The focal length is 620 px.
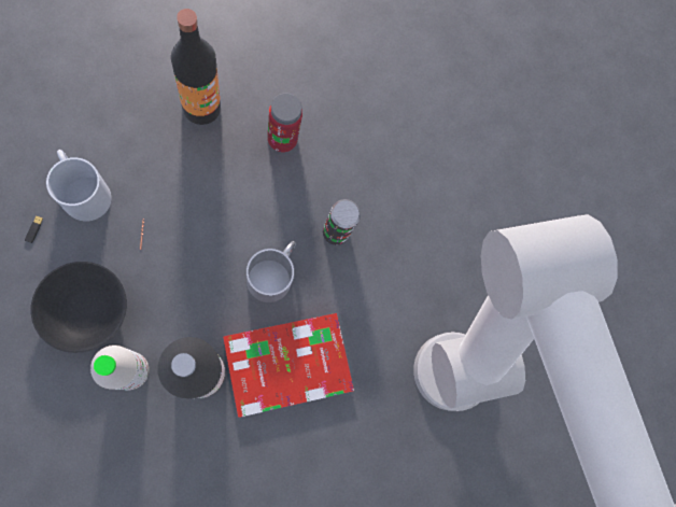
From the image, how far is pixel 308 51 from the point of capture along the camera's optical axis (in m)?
1.291

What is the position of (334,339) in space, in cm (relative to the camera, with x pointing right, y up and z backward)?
(-0.7, -15.9, -113.9)

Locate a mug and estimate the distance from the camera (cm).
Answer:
(270, 273), 116.9 cm

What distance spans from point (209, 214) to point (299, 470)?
1.651ft

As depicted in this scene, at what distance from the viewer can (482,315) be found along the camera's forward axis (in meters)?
0.875

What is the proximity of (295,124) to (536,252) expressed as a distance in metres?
0.562

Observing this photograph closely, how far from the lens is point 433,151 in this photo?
127.9 centimetres

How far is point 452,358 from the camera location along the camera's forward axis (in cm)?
99.0

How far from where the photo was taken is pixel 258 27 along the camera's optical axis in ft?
4.224

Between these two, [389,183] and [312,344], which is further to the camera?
[389,183]

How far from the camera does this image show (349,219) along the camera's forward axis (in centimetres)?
107.9

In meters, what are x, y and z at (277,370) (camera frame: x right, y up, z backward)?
(-0.110, -0.212, -1.112)

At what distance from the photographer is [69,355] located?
1090 millimetres

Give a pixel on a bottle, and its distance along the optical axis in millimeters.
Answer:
[118,368], 930 millimeters

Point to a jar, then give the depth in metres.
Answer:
[284, 122], 1.098 metres

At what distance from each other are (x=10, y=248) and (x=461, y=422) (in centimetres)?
89.2

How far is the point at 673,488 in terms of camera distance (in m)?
1.189

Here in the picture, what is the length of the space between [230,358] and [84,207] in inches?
14.60
